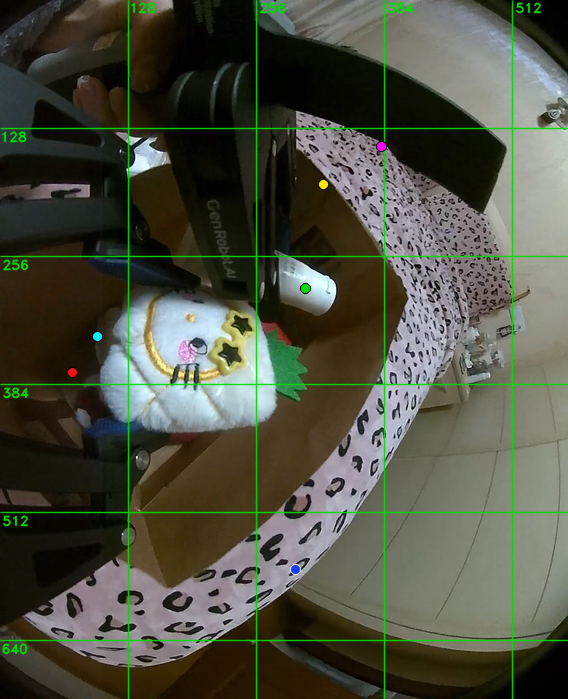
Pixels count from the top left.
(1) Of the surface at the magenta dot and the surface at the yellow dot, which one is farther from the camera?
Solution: the surface at the magenta dot
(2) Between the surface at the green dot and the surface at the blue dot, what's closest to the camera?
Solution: the surface at the green dot
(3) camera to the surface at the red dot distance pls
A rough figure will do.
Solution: 185mm
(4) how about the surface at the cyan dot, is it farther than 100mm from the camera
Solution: yep
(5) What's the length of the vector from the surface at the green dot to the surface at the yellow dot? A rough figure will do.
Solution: 83mm
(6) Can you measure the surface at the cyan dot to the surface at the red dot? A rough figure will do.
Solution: 39mm
